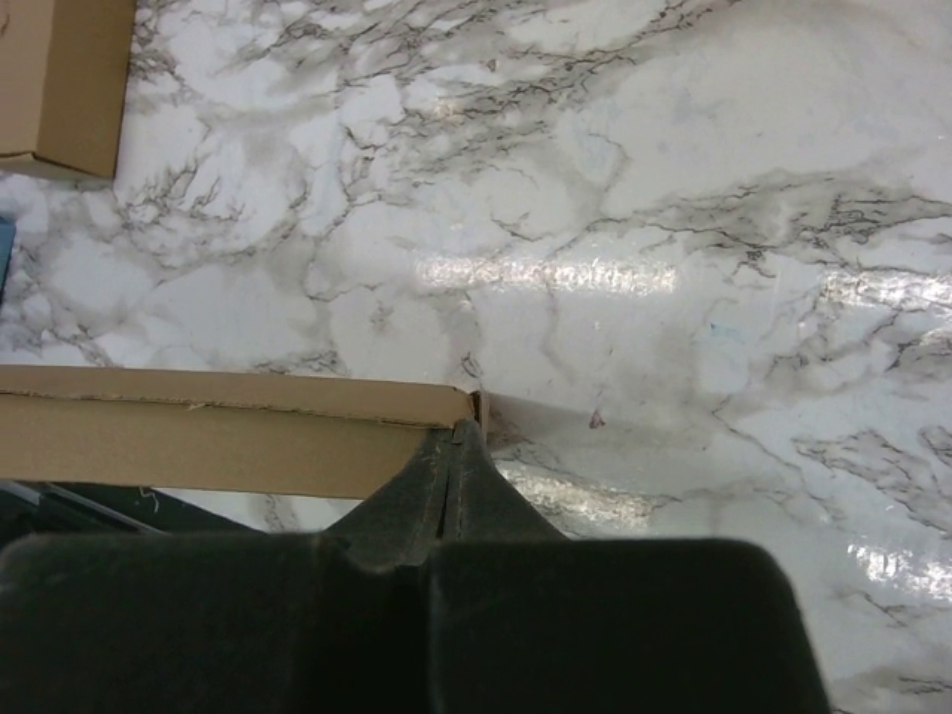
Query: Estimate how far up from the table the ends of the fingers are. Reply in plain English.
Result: To bring its tips level with the table, the hand must descend 5.1 inches.
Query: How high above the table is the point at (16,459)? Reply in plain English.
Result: The point at (16,459) is 6.8 inches above the table.
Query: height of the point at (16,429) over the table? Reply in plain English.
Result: Measured up from the table, the point at (16,429) is at 6.8 inches.
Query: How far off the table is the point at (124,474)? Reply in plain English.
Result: Relative to the table, the height of the point at (124,474) is 6.3 inches.
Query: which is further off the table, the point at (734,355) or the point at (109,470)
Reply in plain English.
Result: The one that's higher is the point at (109,470).
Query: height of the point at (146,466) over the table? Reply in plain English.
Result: The point at (146,466) is 6.2 inches above the table.
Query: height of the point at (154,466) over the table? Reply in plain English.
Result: Measured up from the table, the point at (154,466) is at 6.1 inches.
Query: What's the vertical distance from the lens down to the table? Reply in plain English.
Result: The camera is 10.2 inches above the table.
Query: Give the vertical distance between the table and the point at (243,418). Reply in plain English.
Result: Measured up from the table, the point at (243,418) is at 5.8 inches.
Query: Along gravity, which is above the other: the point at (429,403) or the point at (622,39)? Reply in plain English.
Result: Of the point at (429,403) and the point at (622,39), the point at (429,403) is higher.
